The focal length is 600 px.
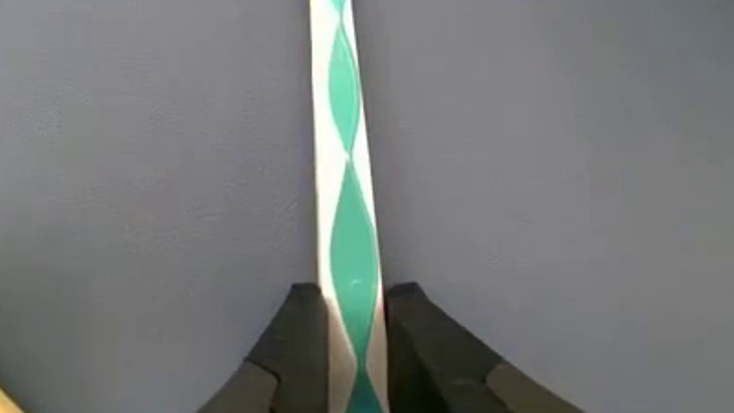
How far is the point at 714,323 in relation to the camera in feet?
0.341

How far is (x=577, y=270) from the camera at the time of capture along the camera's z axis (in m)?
0.103

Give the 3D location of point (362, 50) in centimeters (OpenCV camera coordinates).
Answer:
(-0.1, -2.6, 10.3)

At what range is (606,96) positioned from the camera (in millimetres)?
105

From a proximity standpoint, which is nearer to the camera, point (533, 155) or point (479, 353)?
point (479, 353)

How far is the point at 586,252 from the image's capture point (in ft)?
0.339

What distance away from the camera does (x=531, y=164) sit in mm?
103

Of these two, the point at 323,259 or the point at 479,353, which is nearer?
the point at 479,353

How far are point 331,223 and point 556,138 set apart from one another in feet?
0.131

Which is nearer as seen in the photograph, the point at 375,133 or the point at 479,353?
the point at 479,353

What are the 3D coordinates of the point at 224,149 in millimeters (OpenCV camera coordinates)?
(-25, -10, 100)

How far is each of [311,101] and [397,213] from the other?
0.079 ft

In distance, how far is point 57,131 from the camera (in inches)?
3.88

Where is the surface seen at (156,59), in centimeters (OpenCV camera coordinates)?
(-3.7, -2.5, 10.0)

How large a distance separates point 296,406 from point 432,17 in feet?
0.228

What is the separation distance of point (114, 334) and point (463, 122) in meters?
0.070

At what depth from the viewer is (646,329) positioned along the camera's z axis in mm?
103

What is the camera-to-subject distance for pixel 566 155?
0.104 meters

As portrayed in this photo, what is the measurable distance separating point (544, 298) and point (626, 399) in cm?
2.1

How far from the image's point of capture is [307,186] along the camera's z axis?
101mm

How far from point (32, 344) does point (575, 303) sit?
0.305 ft
